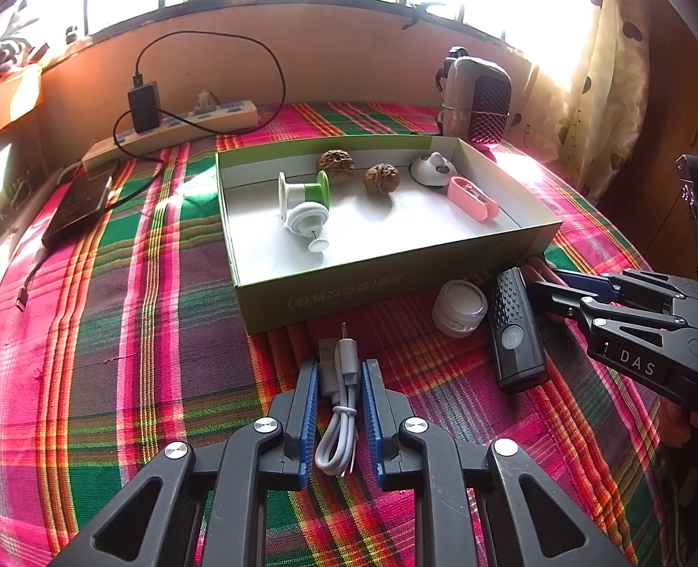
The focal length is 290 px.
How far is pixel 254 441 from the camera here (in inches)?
2.68

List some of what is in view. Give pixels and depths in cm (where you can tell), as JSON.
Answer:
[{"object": "coiled white cable", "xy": [340, 399]}, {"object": "open box", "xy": [386, 274], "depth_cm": 14.1}]

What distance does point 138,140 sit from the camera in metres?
0.27

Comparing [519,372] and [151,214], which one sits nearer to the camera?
[519,372]

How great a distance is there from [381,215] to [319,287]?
10.5 centimetres

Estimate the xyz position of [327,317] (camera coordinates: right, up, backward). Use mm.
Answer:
(-11, -17, -148)

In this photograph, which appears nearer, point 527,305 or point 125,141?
point 527,305

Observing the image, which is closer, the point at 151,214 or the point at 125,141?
the point at 151,214

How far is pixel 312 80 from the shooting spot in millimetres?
422

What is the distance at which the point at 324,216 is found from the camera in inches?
7.00

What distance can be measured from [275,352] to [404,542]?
0.339 feet

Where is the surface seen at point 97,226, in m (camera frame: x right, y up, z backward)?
(-0.219, 0.053, -0.184)

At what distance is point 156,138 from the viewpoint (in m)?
0.28

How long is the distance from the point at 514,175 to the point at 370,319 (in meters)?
0.32

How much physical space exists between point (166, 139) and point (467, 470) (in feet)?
1.38

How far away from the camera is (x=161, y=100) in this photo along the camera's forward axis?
0.34m

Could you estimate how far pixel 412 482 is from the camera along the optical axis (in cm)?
6.4

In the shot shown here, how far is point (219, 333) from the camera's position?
135 mm
